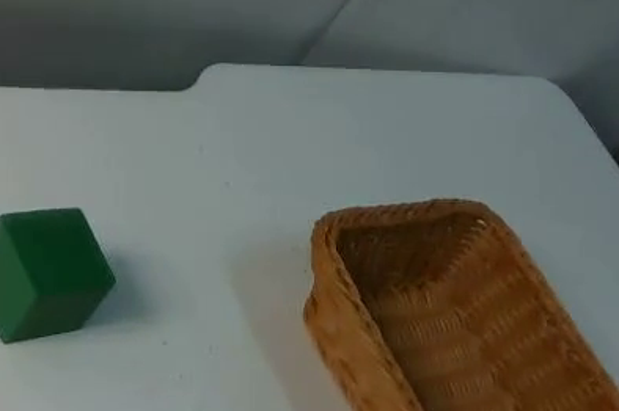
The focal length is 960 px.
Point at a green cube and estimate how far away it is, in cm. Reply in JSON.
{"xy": [43, 273], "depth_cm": 48.9}
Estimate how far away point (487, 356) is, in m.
0.703
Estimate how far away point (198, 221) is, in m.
0.647
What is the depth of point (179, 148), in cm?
68.1
